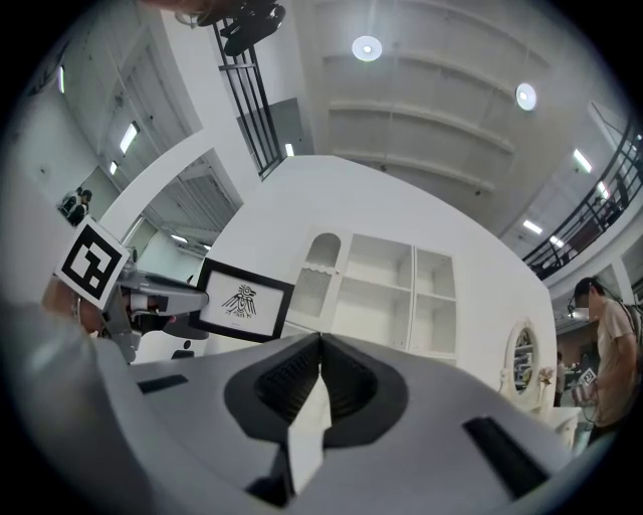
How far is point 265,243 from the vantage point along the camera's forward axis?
1.318m

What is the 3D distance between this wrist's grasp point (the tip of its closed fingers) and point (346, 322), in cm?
90.0

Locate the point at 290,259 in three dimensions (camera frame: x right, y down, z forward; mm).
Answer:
(-261, 15, 1197)

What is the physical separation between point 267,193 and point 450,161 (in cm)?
495.9

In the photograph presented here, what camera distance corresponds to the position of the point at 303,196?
1656mm

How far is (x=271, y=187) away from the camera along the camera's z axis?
1.869 meters

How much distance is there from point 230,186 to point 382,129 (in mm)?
4056

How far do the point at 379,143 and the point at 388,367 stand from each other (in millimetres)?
4979

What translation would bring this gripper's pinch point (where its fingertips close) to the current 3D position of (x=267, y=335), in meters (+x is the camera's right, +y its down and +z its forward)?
(-0.086, 0.078, 0.123)

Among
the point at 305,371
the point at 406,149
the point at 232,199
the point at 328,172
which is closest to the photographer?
the point at 305,371

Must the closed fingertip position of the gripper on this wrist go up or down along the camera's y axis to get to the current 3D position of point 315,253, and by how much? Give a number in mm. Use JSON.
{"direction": "up", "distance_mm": 73}

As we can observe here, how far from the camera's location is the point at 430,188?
12.584ft

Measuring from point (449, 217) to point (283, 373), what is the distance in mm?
1922

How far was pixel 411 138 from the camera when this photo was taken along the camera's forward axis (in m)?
3.123

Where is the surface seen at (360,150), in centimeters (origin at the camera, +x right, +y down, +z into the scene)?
(108.2, -314.5, 385.7)

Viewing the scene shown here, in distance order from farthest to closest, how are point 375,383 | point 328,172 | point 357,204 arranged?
1. point 328,172
2. point 357,204
3. point 375,383

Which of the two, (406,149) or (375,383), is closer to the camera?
(375,383)

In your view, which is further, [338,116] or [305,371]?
[338,116]

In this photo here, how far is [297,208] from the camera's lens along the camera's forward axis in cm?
153.9

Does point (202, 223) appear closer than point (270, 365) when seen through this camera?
No

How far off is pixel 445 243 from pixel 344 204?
1048 millimetres

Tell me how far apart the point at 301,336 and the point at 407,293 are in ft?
2.753

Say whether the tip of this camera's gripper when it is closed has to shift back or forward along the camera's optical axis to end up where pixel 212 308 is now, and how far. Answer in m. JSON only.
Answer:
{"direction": "forward", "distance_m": 0.087}

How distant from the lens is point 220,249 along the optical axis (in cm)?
135.6

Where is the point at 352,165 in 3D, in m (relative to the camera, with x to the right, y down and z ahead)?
(0.426, -1.360, 2.026)

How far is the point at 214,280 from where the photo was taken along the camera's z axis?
19.9 centimetres

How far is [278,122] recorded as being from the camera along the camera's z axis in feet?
9.420
